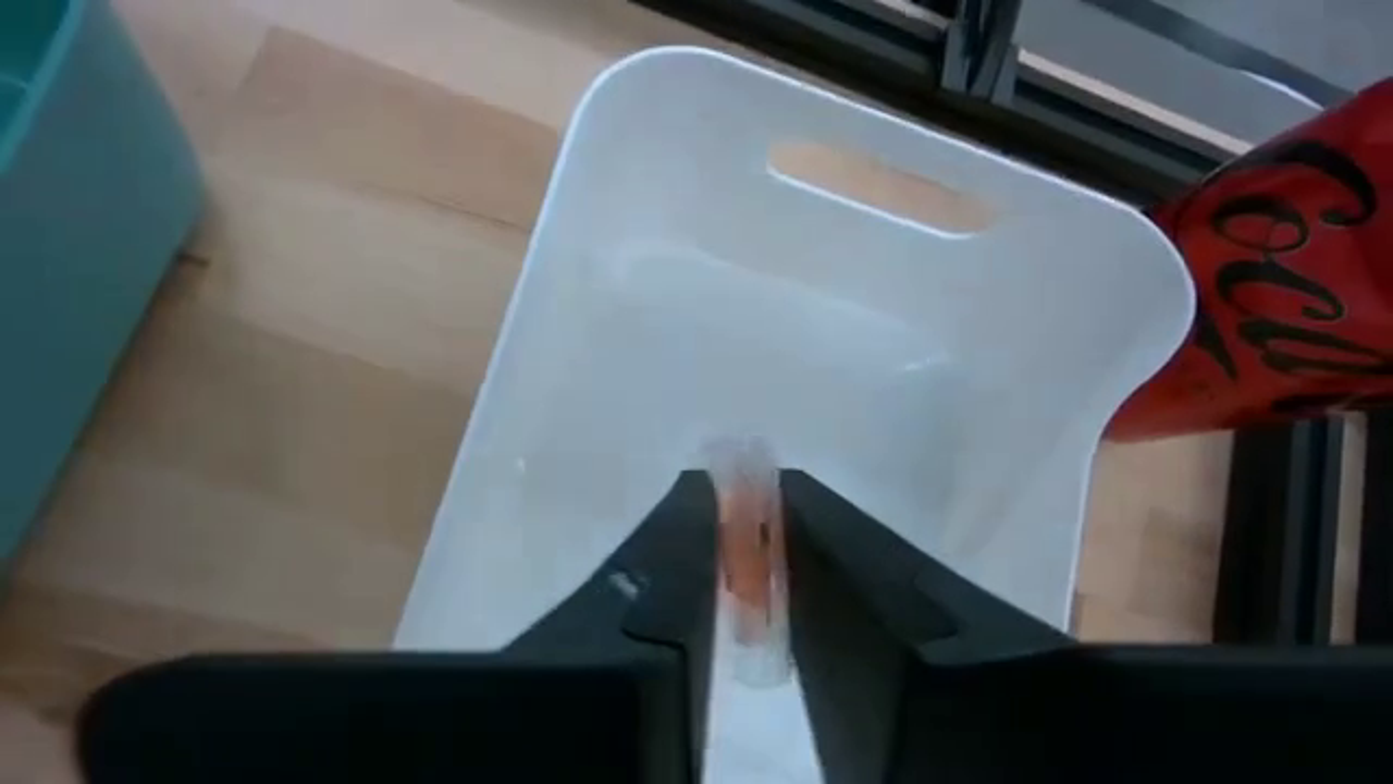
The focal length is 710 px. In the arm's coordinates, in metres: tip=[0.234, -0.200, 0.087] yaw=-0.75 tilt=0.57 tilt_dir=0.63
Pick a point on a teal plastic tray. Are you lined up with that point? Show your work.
Teal plastic tray: pixel (99, 170)
Going straight down, the gripper lands at: (691, 518)
Offset right in the image ≈ -0.126 m
Offset up in the image ≈ 0.066 m
Image right, in the arm's axes = (cos(yaw), sin(yaw)) = (cos(-0.75), sin(-0.75)) = (0.732, -0.682)
Image up, in the arm's axes = (-sin(yaw), cos(yaw)) = (0.682, 0.732)
Move = offset right · image right + offset up · image up = -0.126 · (0.732, -0.682) + 0.066 · (0.682, 0.732) = (-0.047, 0.134) m
New position = tip + move = (0.234, -0.200) + (-0.047, 0.134) = (0.187, -0.066) m
Distance to move = √((-0.047)² + 0.134²) = 0.142 m
Lined up (within 0.02 m)? 0.142 ≥ 0.02, so no
